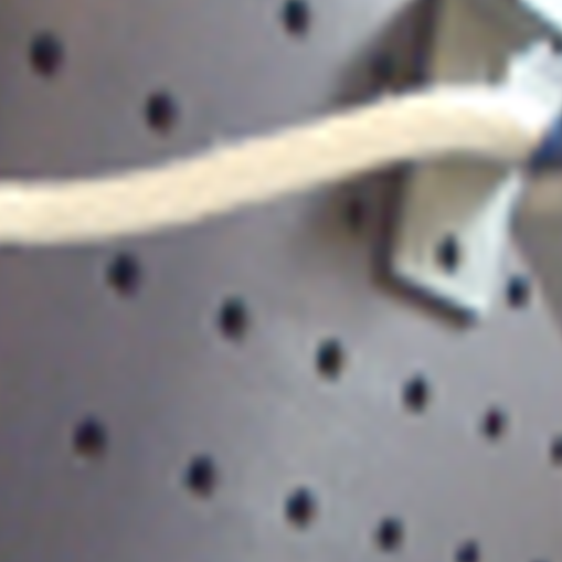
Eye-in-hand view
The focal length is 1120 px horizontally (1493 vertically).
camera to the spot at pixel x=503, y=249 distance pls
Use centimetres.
About 26.1 centimetres.

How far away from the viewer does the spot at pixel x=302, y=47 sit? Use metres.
About 0.229 metres.

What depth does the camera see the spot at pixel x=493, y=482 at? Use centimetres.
About 26.1 centimetres.

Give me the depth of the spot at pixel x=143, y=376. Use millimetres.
About 213 millimetres.

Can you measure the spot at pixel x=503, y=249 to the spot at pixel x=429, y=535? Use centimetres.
About 5.4 centimetres.

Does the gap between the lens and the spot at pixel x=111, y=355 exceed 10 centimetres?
Yes.

